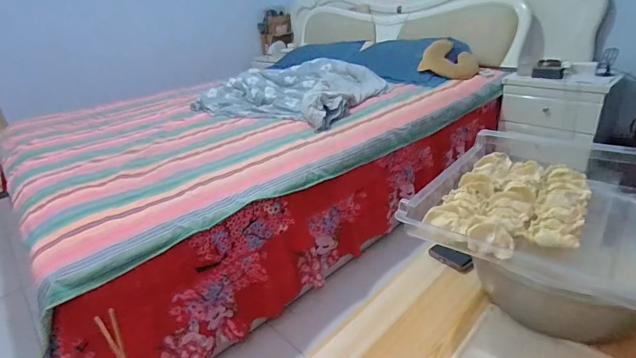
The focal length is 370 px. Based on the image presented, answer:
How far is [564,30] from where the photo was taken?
1891 mm

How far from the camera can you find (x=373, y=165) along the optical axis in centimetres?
138.7

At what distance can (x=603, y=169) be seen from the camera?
1737mm

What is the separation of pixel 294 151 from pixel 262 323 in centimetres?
58.8

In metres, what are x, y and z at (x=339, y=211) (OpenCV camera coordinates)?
(0.076, 0.118, 1.321)

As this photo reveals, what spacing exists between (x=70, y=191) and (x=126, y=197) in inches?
7.96

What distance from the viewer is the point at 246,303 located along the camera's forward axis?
3.653 feet

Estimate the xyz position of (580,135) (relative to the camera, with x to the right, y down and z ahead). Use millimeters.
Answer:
(1253, -210, 1762)

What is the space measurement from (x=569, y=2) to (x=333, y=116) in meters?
1.400

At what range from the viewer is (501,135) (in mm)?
2021

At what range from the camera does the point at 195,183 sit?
113.4 centimetres

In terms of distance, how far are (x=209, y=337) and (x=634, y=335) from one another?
951 millimetres

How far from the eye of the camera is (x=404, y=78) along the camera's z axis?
2.086m

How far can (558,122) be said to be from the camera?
1.825m

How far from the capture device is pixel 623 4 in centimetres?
175.9

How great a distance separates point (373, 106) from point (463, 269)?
115.1 centimetres

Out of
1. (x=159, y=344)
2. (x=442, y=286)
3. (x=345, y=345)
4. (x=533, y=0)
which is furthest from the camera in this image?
(x=533, y=0)

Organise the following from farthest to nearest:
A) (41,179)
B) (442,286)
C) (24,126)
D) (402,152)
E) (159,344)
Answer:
(24,126) → (402,152) → (41,179) → (159,344) → (442,286)

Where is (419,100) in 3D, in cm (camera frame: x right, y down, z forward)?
(46.7, -36.3, 170.3)

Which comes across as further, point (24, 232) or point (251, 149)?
point (251, 149)

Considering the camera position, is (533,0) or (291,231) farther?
(533,0)

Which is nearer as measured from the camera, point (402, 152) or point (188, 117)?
point (402, 152)

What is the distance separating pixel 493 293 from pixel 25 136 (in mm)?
1976
